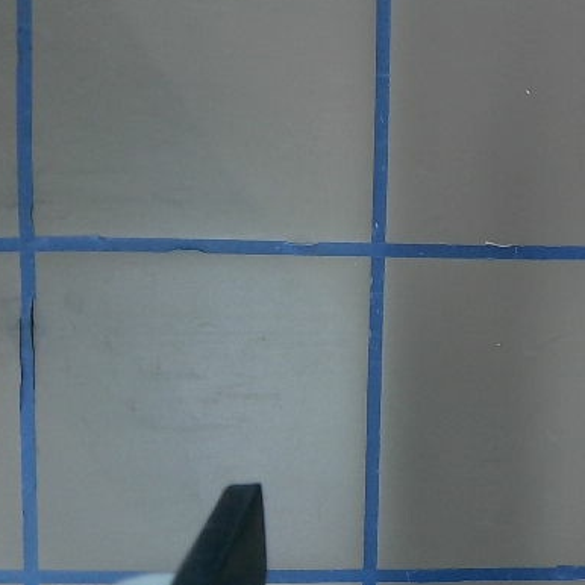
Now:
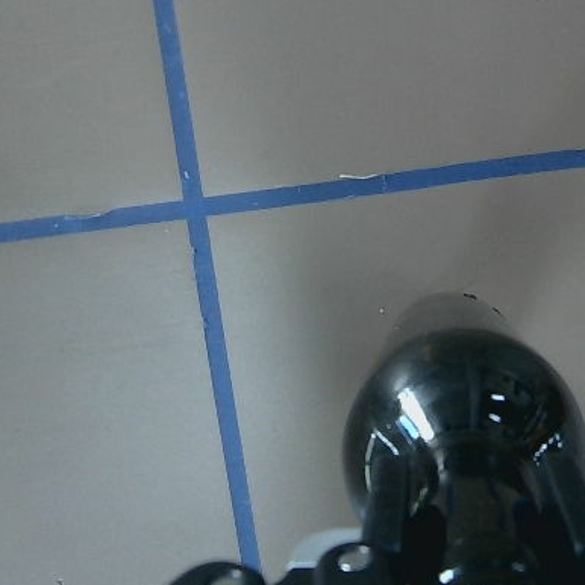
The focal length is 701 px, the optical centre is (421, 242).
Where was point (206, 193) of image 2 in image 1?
[388, 240]
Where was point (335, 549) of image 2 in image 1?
on the gripper
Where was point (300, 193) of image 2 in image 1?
[455, 250]
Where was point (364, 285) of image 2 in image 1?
[489, 324]
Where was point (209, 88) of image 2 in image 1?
[404, 166]
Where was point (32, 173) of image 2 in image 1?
[267, 208]
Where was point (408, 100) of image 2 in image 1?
[542, 196]
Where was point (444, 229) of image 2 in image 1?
[553, 292]
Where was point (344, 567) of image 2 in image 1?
on the gripper
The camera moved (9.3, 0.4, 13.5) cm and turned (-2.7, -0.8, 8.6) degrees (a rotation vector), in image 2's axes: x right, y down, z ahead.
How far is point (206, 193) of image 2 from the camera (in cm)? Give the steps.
Match in image 1: (388, 240)
Lens distortion: small
With the camera's turn undone = (388, 240) rotated by (2.7, 0.8, -8.6) degrees = (395, 211)
Disparity in x = 395 - 206 = 189 px
Pixels from centre = 395 - 421 = -26 px
Depth = (focal length × move right - pixels from centre × move ahead) / disparity = (701 × 9.3 - (-26) × 13.5) / 189 = (6519.3 - (-351)) / 189 = 6870.3 / 189 = 36.4 cm
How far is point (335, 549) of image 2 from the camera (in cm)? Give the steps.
Match in image 1: it moves with the camera, so can't triangulate
Estimated depth ≈ 11.6 cm
